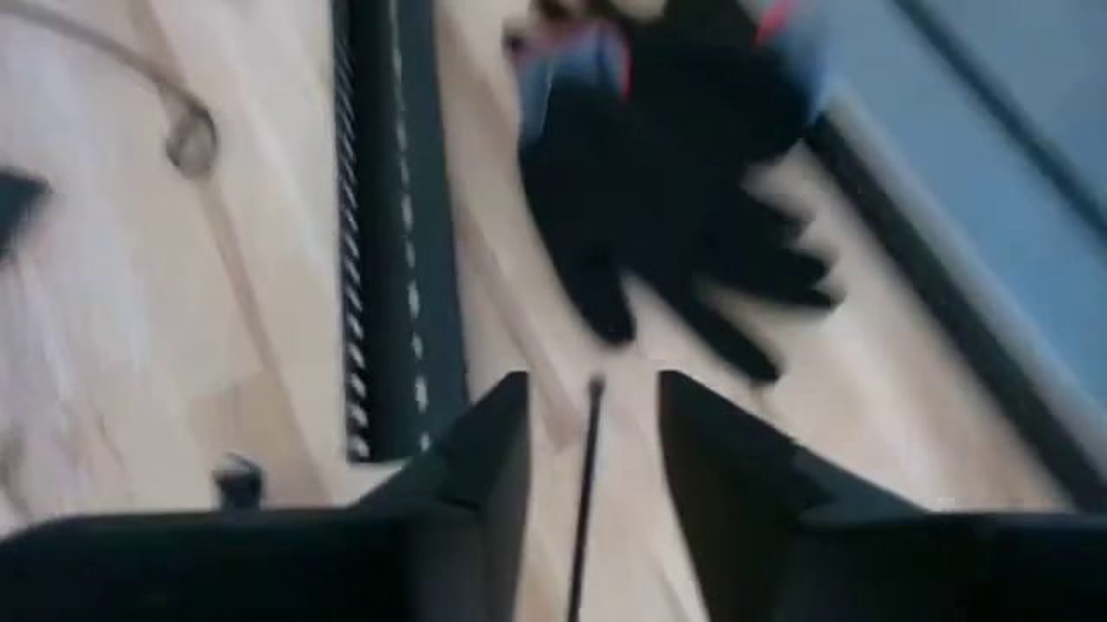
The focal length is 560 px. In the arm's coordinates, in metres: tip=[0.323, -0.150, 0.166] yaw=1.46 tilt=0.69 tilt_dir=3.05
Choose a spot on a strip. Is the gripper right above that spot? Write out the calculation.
Strip: pixel (588, 476)
Where the gripper would land: (580, 459)
Offset right in the picture ≈ 0.004 m
Offset up in the picture ≈ -0.009 m
Picture right, in the arm's axes = (cos(yaw), sin(yaw)) = (cos(1.46), sin(1.46)) = (0.111, 0.994)
Picture up, in the arm's axes = (-sin(yaw), cos(yaw)) = (-0.994, 0.111)
Move = offset right × picture right + offset up × picture up = 0.004 × (0.111, 0.994) + (-0.009) × (-0.994, 0.111) = (0.009, 0.003) m
Target = tip + move = (0.323, -0.150) + (0.009, 0.003) = (0.332, -0.147) m
Distance to move = √(0.009² + 0.003²) = 0.009 m
Lined up (within 0.02 m)? 0.009 < 0.02, so yes
